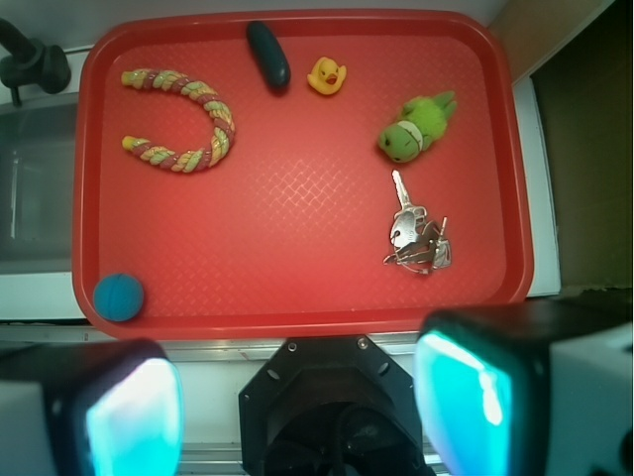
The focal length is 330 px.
Checking: how far is the blue ball from my camera right now? If something is missing from the image, reply "N/A".
27.2cm

How far does the red tray at (x=298, y=297) lie from the point of view of this shot? If something is missing from the image, reply "N/A".
29.6cm

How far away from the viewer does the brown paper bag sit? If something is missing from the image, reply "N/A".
N/A

Using depth, how far is the point at (x=609, y=223) from the point at (x=485, y=296)?
11.9cm

The yellow duck is how far from the camera? If something is missing from the image, reply "N/A".
29.3cm

Is the point at (x=204, y=447) less than 50cm from the camera? Answer yes or no.
yes

Depth estimate for the dark capsule, please. If something is missing from the image, reply "N/A".
29.2cm

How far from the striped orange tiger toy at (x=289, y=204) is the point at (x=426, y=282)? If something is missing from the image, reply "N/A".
N/A

